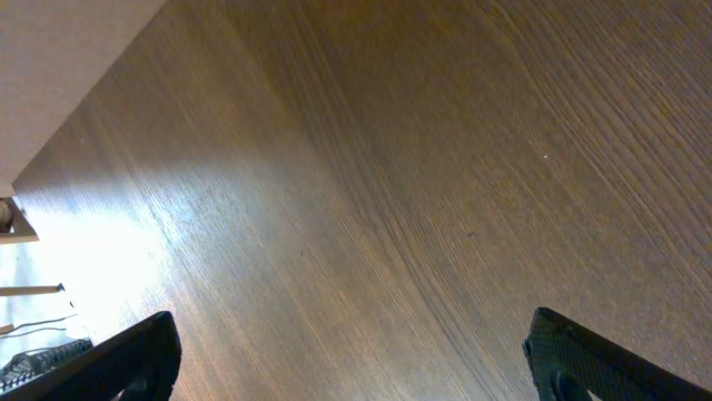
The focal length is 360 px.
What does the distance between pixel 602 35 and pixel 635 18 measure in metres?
0.021

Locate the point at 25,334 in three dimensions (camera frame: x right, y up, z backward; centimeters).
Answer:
(-140.6, -56.3, -151.2)

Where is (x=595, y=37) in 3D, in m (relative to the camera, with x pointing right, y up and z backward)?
(0.172, 0.119, -0.259)

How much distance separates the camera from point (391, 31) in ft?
1.002

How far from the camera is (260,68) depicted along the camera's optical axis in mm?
346

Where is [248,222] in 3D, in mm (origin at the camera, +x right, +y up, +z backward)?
(-108, -21, -359)

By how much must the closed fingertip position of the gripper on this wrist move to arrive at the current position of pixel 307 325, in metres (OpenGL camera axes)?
(-0.047, -0.085, -0.249)

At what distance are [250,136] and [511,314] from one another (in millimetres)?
281

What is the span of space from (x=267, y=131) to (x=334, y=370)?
234 millimetres

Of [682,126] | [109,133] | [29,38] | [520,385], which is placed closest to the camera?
[682,126]

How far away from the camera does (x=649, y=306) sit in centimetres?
25.6

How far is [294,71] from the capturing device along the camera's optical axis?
13.18 inches

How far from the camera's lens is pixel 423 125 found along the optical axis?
30.0 cm

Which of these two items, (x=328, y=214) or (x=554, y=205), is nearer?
(x=554, y=205)

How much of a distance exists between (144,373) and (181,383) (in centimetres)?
38.9

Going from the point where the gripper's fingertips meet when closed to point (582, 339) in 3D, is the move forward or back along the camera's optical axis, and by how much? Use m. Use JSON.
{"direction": "back", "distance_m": 0.020}

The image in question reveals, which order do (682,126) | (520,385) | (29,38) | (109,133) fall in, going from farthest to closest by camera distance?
(109,133) → (29,38) → (520,385) → (682,126)

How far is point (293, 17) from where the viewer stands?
1.091ft

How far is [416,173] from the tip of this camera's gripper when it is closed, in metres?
0.222

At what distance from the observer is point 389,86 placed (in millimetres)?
308

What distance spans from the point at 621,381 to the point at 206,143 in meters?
0.378

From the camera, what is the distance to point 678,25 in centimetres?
24.3

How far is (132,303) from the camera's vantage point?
41.6cm

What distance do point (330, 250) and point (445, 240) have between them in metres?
0.103

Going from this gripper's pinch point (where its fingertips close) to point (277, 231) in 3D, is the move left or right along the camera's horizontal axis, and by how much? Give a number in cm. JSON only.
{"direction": "left", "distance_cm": 7.6}

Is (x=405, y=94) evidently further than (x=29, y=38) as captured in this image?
No

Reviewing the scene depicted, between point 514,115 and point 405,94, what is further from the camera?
point 405,94
